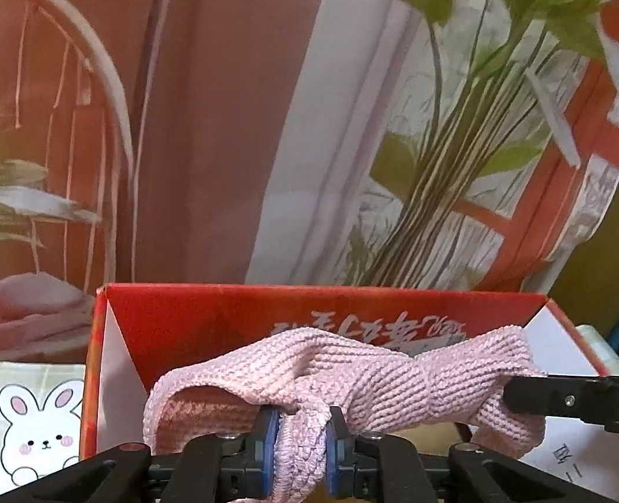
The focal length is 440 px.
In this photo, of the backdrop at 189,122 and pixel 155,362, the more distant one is the backdrop at 189,122.
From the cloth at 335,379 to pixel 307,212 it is 10 inches.
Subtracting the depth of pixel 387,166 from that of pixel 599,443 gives -7 inches.
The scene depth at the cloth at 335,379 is 6 inches.
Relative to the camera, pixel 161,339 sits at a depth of 9 inches.
